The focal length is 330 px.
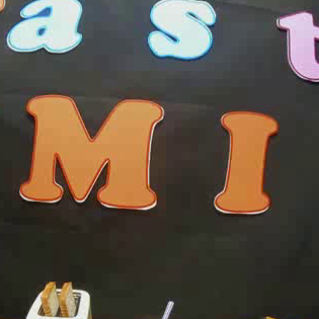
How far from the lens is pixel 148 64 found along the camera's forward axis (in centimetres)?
83.4

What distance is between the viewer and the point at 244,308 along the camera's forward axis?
75.9 centimetres

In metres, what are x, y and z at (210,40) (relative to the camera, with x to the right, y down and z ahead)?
(0.134, -0.380, 0.854)

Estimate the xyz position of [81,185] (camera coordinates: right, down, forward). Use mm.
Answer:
(-188, 70, 783)

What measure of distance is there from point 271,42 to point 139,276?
0.817 metres

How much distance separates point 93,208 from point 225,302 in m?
0.432

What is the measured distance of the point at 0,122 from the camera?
80.9 cm

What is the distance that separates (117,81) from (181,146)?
0.829 ft

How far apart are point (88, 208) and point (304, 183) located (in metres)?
0.553

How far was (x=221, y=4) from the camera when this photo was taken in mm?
876

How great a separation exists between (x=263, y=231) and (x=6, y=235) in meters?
0.665

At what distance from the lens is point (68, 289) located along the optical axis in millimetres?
614

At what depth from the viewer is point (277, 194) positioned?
2.614 ft

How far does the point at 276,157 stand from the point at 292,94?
21.1 cm

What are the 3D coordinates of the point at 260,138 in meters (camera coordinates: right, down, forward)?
(0.256, -0.065, 0.816)

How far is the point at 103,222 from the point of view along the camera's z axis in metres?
0.781

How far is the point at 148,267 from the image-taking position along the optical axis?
0.771 m

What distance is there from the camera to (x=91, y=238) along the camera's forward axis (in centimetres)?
77.8
